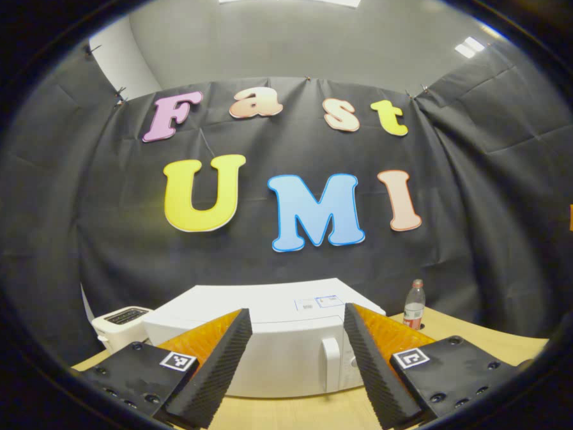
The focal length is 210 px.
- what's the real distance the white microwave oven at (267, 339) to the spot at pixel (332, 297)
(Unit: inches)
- 7.1 inches.
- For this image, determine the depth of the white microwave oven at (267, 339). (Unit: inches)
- 9.8 inches.
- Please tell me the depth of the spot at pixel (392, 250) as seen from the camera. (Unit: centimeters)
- 73.7 centimeters.
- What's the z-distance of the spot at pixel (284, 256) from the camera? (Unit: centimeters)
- 71.3 centimeters.
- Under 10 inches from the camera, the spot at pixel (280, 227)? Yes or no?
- No.
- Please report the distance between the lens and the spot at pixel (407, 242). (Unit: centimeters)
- 74.5 centimeters.
